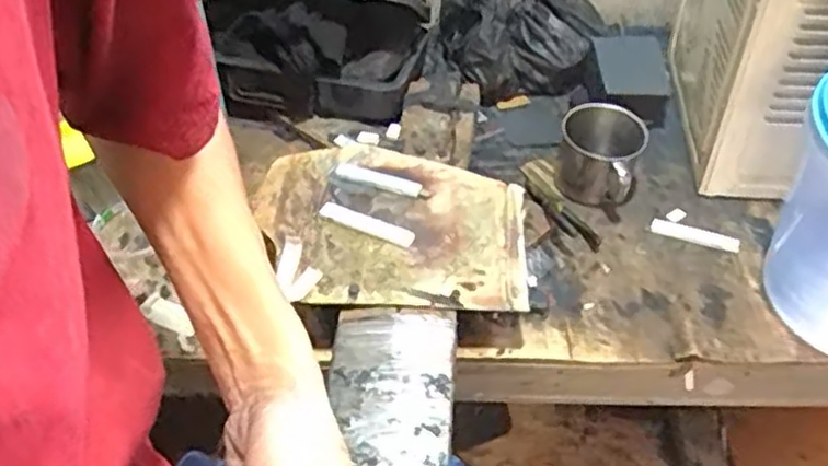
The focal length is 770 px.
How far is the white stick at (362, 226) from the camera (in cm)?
68.7
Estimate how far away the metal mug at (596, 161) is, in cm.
78.4
